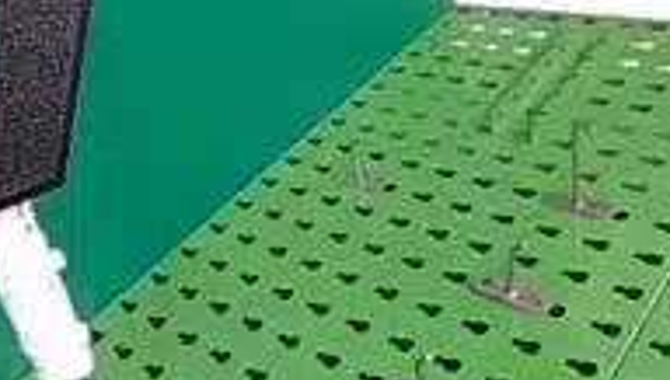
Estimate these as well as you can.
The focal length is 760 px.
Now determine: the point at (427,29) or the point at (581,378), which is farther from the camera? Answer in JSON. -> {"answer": "point at (427,29)"}
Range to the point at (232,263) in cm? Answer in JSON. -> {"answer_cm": 85.9}
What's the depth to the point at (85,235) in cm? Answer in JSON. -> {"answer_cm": 79.9}
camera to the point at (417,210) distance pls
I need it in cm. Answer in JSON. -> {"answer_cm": 87.4}
